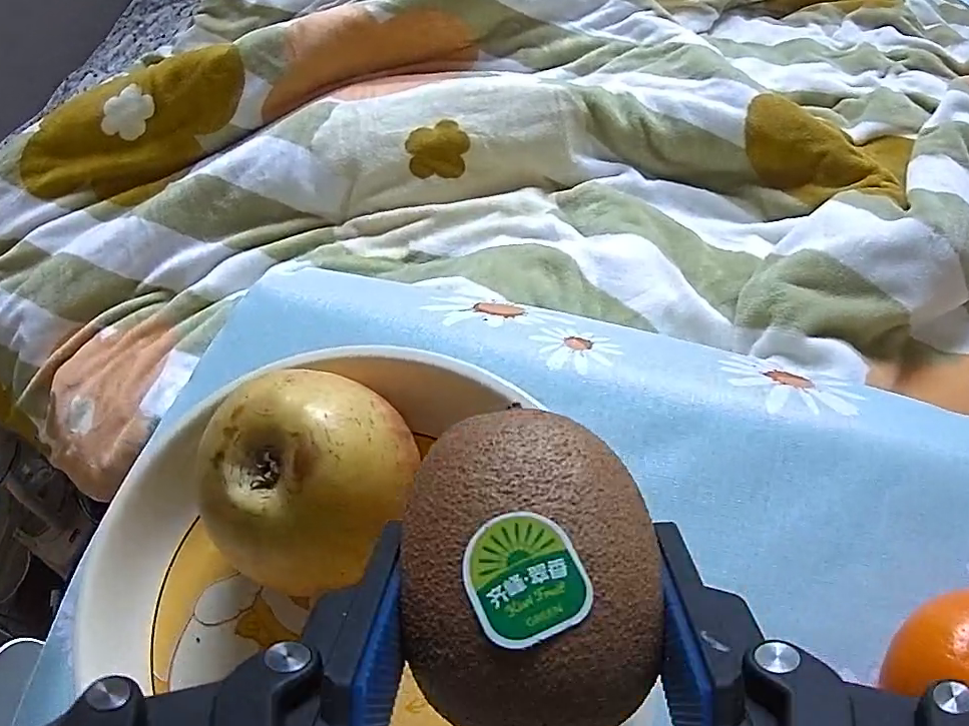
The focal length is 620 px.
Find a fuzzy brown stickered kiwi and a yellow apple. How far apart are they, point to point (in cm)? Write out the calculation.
Fuzzy brown stickered kiwi: pixel (532, 589), depth ~ 9.1 cm
Yellow apple: pixel (305, 479), depth ~ 15.4 cm
Difference across the image ~ 5.9 cm
Depth difference = 15.4 - 9.1 = 6.3 cm
Straight-line distance = sqrt(difference across the image**2 + depth difference**2) = sqrt(5.9**2 + 6.3**2) = 8.6 cm
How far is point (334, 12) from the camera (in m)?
0.618
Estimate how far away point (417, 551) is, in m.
0.101
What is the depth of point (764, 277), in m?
0.412
